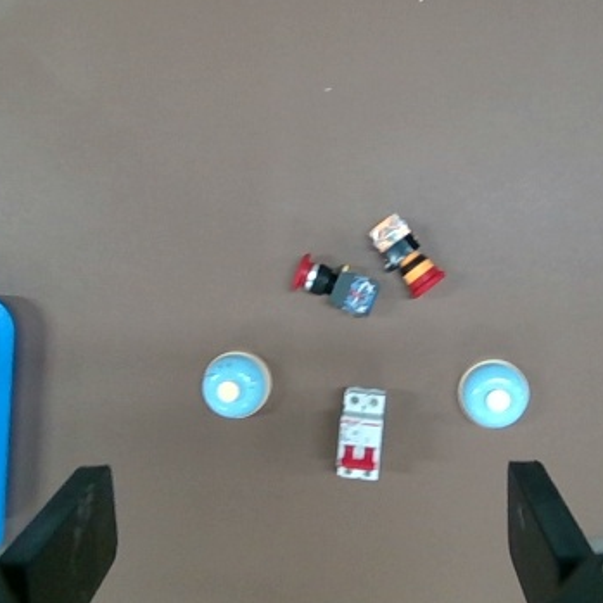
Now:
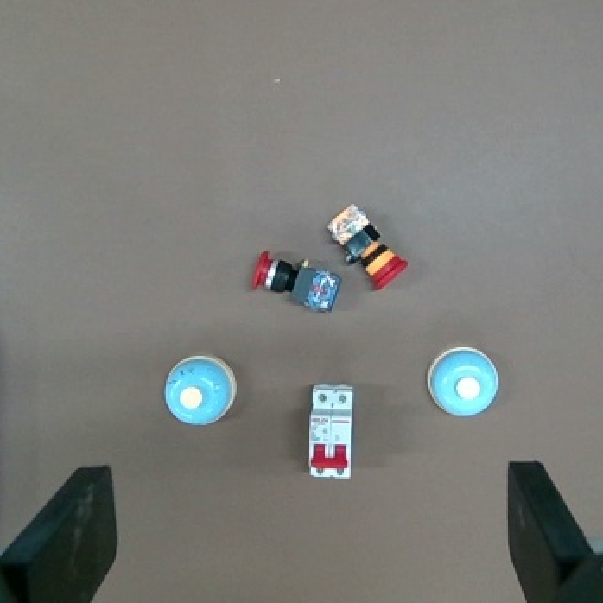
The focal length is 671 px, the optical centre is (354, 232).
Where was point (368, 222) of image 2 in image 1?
[409, 231]
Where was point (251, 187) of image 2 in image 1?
[297, 191]
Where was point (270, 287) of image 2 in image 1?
[310, 289]
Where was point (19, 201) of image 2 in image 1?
[76, 193]
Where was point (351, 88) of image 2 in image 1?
[399, 100]
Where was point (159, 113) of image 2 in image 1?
[213, 115]
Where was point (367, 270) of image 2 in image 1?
[405, 278]
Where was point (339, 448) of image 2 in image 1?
[368, 450]
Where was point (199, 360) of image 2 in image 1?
[237, 355]
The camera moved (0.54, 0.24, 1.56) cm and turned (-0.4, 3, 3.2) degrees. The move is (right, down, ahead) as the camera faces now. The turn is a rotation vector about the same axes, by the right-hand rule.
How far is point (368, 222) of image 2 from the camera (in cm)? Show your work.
Match in image 1: (409, 231)
Lens distortion: small
Without the rotation = (409, 231) rotated by (0.4, -3, -3.2) degrees = (373, 224)
Parallax in x = 373 − 368 = 5 px, too small to triangulate
Depth ≈ 60.9 cm
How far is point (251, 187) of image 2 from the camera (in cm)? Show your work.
Match in image 1: (297, 191)
Lens distortion: small
Without the rotation = (297, 191) rotated by (0.4, -3, -3.2) degrees = (259, 190)
Parallax in x = 259 − 251 = 8 px, too small to triangulate
Depth ≈ 63.7 cm
